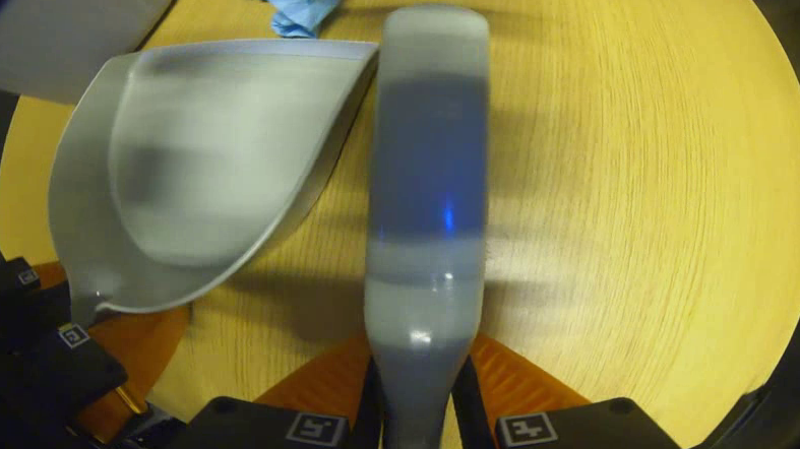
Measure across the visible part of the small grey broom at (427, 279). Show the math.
True size ≈ 3.1 cm
Edge pixels: (365, 277), (483, 282)
Size in pixels = √((483 - 365)² + (282 - 277)²) = 118 px
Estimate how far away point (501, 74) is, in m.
0.153
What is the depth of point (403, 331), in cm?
8.4
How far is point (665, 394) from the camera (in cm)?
14.8
